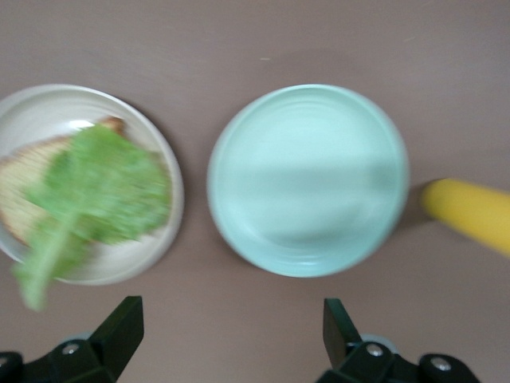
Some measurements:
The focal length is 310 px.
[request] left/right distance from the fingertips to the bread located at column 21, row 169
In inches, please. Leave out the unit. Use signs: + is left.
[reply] 8.4
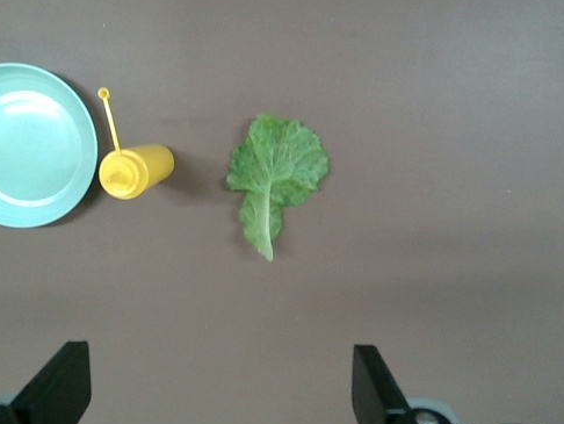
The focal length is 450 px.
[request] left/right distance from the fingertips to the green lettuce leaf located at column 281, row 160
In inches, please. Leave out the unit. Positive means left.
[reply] -1.9
